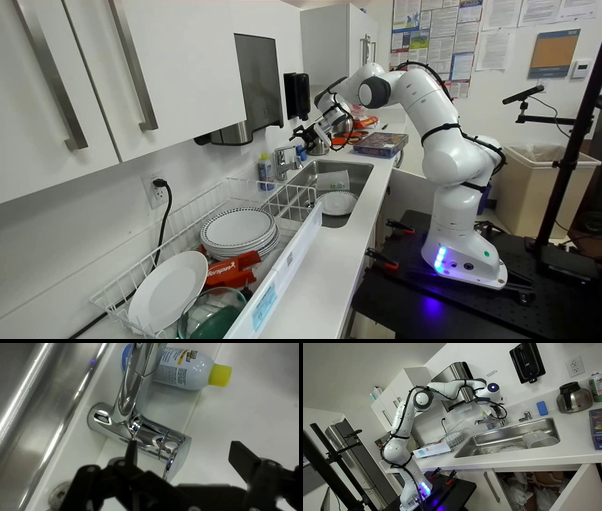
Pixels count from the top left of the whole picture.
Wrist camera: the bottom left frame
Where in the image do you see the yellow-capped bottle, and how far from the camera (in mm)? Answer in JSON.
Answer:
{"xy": [184, 368], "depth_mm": 272}

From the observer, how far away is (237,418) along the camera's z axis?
0.301m

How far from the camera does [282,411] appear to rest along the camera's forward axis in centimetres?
27.9

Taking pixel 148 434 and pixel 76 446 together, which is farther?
pixel 76 446

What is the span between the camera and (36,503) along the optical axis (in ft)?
0.928

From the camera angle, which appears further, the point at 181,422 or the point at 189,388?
the point at 181,422

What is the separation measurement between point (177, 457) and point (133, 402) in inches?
3.87

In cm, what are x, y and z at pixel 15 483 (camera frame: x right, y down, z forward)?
(-23.7, 9.8, 30.0)

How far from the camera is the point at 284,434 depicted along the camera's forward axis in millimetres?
271

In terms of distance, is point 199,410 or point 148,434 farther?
point 199,410

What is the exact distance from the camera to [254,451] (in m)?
0.281

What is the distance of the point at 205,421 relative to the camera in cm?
32.0

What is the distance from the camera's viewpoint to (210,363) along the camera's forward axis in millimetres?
270

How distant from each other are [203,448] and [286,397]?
15.9 cm

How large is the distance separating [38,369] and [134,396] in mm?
219

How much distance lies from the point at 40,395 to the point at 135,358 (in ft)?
0.741

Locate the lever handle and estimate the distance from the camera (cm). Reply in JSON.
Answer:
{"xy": [180, 461], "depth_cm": 24.9}

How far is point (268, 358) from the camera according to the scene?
0.305 metres

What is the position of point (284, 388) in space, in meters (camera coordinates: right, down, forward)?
(0.223, -0.065, 0.285)
